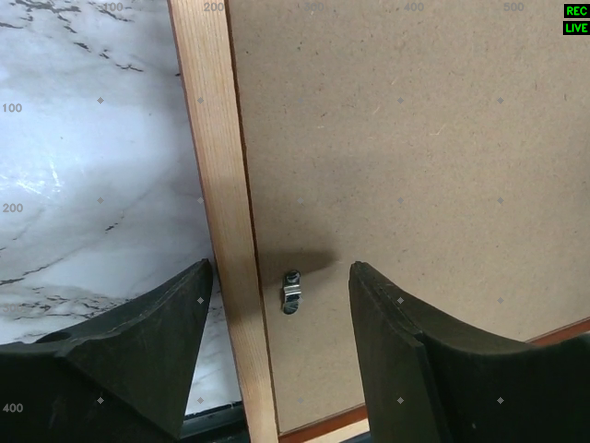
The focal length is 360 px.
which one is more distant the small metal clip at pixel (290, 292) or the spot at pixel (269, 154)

the small metal clip at pixel (290, 292)

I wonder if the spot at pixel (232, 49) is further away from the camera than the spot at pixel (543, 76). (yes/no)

no

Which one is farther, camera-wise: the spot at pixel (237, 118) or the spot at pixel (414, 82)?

the spot at pixel (414, 82)

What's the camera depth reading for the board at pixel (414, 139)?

around 15.3 cm

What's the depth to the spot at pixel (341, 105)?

around 13.6 cm

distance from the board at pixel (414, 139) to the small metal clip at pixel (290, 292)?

around 8.5 cm

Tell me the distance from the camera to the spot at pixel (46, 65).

around 10.5 cm

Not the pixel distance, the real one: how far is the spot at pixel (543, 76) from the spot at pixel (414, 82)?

around 7.1 cm

